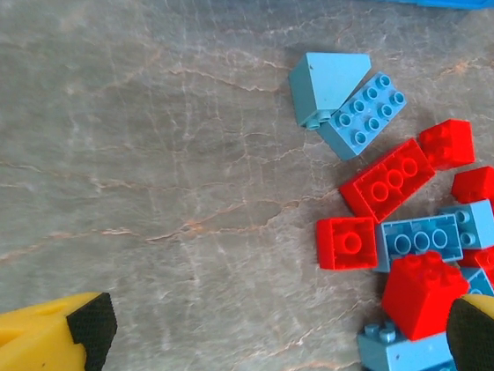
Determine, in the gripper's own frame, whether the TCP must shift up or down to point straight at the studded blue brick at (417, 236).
Move the gripper down.
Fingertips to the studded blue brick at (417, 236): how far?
I'd put it at 0.175 metres.
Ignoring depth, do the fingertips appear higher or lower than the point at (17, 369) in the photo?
In the photo, the fingertips appear higher than the point at (17, 369).
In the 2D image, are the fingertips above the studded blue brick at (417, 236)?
No.
